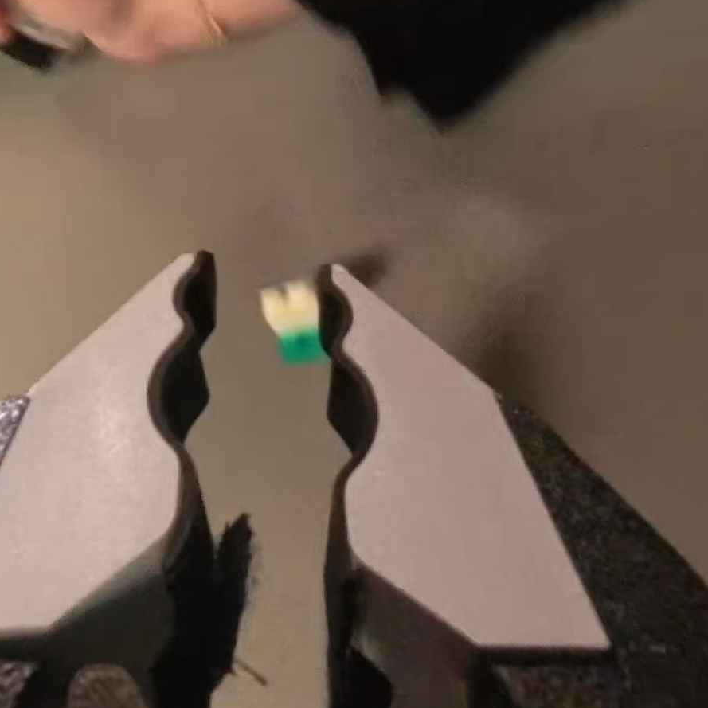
I need the actual distance from pixel [193, 658] to pixel [143, 562], not the on-screen one. Give it in centimetres. Digits only.

11.4

I need the actual distance from pixel [392, 235] to pixel [380, 681], not the on-screen one. Give it in centimetres. Digits only.

12.3

I need the actual distance from pixel [282, 42] to pixel [101, 80], not the on-screen one. Give it in centimetres. Digits only.

8.7

Camera distance of pixel [282, 42], in centimetres? Digits only.

24.7

